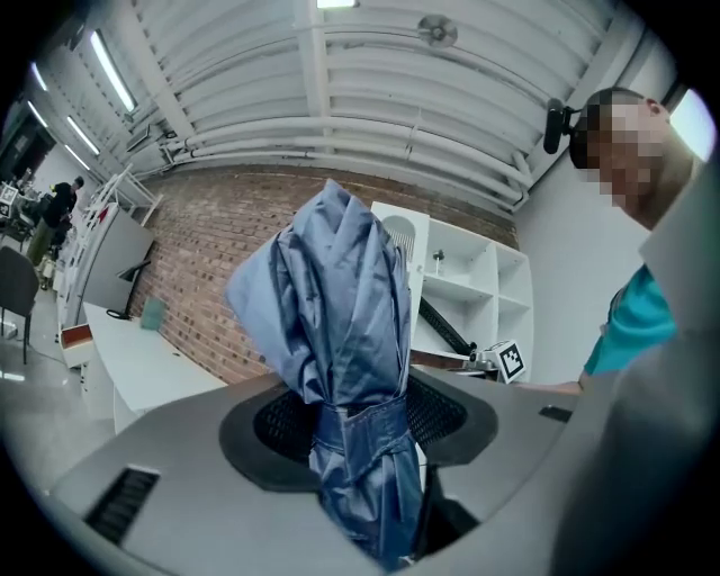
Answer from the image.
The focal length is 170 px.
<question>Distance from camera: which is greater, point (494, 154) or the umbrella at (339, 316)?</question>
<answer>Point (494, 154).</answer>
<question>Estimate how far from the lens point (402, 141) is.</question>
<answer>99.9 centimeters.</answer>
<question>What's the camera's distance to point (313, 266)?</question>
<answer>8.6 centimeters.</answer>
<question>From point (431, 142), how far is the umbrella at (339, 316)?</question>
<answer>134.8 centimeters.</answer>
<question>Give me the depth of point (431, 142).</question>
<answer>87.3 centimeters.</answer>
